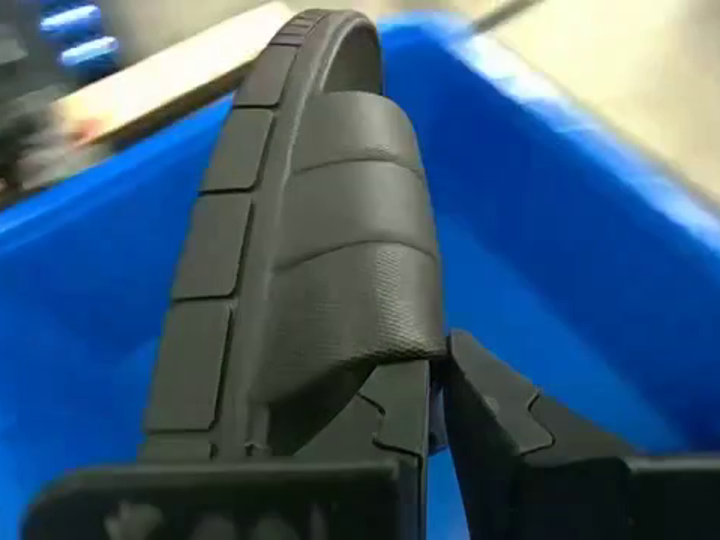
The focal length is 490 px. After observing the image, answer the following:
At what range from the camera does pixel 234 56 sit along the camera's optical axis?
69.7 centimetres

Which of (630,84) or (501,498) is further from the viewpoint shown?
(630,84)

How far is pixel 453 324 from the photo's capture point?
505mm

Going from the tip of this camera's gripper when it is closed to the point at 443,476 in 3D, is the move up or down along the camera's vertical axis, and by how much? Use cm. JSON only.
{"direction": "down", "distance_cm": 16.0}

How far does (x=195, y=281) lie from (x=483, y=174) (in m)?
0.414

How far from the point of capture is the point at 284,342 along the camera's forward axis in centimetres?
9.7

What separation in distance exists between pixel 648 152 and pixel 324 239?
1.902m

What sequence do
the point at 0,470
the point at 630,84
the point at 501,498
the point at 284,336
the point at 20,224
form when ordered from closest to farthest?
the point at 501,498 → the point at 284,336 → the point at 0,470 → the point at 20,224 → the point at 630,84

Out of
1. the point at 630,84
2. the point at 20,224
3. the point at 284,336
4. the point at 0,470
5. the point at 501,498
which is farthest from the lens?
the point at 630,84

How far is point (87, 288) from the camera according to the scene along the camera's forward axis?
396 mm

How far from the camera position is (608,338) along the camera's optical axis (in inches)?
17.58

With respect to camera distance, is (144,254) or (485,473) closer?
(485,473)

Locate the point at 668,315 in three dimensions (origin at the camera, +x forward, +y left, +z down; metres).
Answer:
(0.368, -0.244, 0.036)

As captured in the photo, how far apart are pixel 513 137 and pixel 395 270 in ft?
1.164

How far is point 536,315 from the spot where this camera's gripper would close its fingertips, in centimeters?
42.7

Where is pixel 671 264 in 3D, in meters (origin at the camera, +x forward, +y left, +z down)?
(0.339, -0.227, -0.004)

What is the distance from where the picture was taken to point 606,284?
0.409 metres

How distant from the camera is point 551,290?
0.483 meters

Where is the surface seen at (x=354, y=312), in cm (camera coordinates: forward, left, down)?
(9.4, 0.1, 0.8)

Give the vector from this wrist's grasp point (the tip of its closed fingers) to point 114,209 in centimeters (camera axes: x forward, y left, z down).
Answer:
(25.2, 19.2, -6.1)

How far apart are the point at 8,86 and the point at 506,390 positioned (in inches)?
22.14

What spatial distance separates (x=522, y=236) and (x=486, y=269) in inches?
2.63

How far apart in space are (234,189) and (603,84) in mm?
2069

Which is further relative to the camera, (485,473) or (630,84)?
(630,84)

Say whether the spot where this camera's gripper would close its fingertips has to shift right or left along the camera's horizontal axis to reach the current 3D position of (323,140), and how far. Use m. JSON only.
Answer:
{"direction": "left", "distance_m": 0.028}

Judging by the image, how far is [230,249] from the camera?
0.349 feet

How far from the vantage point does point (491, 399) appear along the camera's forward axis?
0.073m
